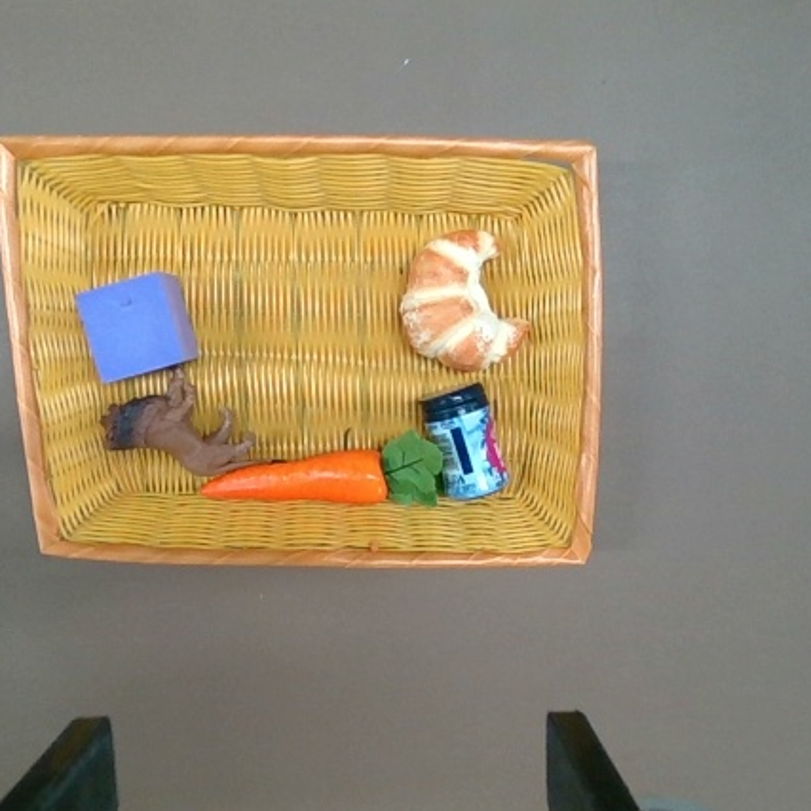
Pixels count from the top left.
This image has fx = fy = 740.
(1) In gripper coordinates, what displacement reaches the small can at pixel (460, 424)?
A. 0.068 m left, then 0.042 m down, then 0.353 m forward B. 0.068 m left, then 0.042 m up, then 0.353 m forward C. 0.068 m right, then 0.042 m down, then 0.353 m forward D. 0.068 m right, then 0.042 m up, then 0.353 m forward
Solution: D
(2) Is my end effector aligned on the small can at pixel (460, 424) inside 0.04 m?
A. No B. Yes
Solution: A
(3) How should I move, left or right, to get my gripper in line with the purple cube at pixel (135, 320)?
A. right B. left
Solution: B
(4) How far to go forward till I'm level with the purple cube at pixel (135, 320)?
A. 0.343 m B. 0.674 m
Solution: A
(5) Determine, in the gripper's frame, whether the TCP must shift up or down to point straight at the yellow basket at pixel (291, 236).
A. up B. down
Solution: A
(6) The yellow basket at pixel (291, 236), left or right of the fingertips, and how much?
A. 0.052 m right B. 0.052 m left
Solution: B
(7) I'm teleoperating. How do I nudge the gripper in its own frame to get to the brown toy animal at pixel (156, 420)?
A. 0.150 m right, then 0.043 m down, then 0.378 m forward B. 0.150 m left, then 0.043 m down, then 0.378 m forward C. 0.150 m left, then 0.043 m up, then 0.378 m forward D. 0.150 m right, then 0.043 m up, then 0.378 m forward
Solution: C
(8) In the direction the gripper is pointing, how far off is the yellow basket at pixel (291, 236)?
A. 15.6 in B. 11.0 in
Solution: A
